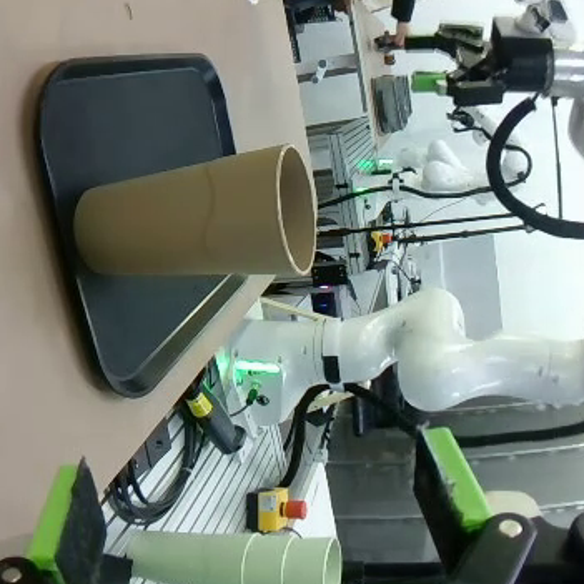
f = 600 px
Let's figure out how wide the tray cup is. Tell me briefly.
It's about 73 millimeters across.

Estimate the actual length of the tray cup. Tell me briefly.
My estimate is 171 millimeters.

